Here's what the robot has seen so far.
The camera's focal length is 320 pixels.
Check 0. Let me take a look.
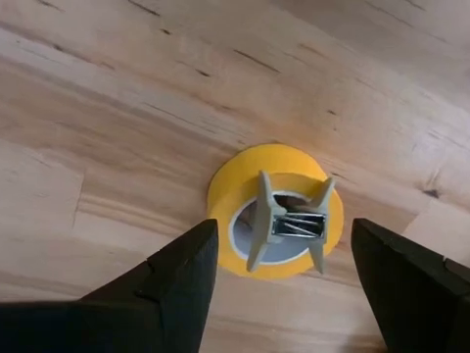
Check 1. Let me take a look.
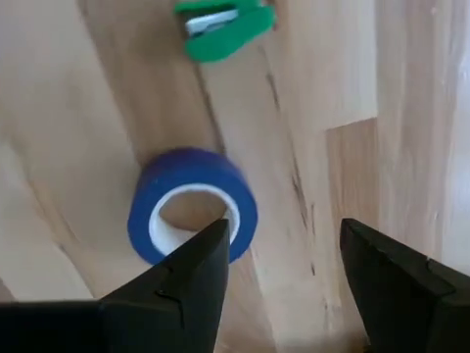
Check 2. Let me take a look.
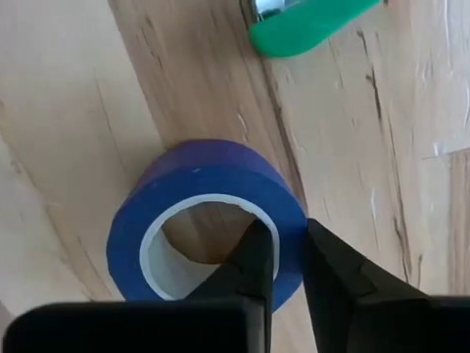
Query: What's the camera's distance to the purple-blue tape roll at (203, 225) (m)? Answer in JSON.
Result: {"value_m": 0.121}
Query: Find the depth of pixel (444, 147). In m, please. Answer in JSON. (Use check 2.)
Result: {"value_m": 0.110}
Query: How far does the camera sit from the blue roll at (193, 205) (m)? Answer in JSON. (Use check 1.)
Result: {"value_m": 0.174}
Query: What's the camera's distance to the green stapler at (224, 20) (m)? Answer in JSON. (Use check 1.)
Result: {"value_m": 0.128}
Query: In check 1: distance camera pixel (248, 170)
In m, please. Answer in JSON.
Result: {"value_m": 0.176}
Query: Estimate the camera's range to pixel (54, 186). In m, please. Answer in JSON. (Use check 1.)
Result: {"value_m": 0.162}
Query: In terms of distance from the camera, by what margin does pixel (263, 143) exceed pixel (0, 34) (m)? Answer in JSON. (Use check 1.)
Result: {"value_m": 0.037}
